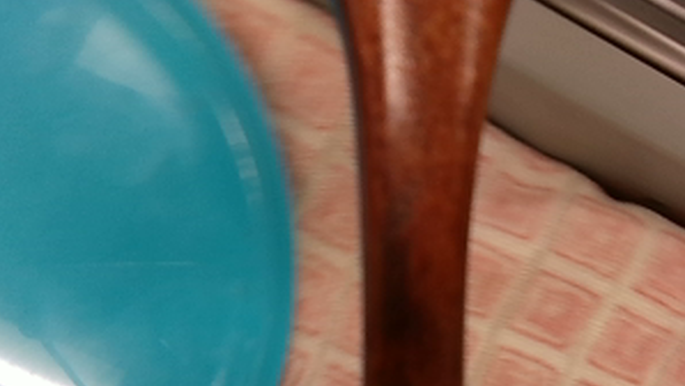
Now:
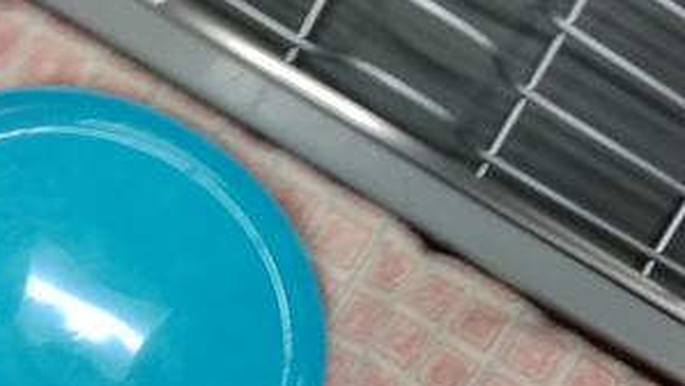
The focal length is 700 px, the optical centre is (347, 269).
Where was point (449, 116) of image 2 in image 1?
out of view
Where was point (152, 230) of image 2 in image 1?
[12, 93]
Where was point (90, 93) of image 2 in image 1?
out of view
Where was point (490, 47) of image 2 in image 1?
out of view
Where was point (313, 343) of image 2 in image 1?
[277, 247]
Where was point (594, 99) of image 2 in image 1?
out of view
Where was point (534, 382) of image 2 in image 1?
[602, 277]
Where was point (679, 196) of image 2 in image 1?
out of view
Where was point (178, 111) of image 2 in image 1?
out of view
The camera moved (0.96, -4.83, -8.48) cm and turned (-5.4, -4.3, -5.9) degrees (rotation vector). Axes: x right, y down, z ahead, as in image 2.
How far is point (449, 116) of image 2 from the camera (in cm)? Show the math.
In image 1: out of view, so can't triangulate
Depth ~ 31.1 cm
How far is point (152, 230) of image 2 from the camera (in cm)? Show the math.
In image 1: (12, 93)
Lens distortion: small
With the camera's turn undone = (12, 93) rotated by (5.4, 4.3, 5.9) degrees = (88, -3)
Shift in y = -3 - 230 = -233 px
Pixels from centre = -3 - 269 = -272 px
Depth = (focal length * move down - pixels from centre * move ahead) / shift = (700 * (-4.83) - (-272) * (-8.48)) / (-233) = (-3381 - 2306.56) / (-233) = -5687.56 / (-233) = 24.4 cm
